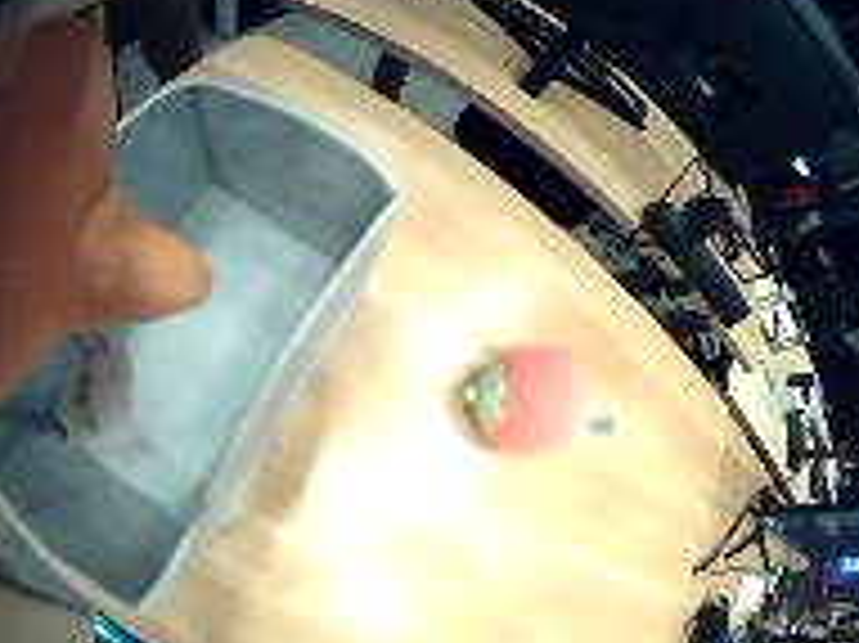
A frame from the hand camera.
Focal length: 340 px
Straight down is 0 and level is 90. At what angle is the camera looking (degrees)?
25°
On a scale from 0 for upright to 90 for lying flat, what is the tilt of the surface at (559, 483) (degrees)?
90°
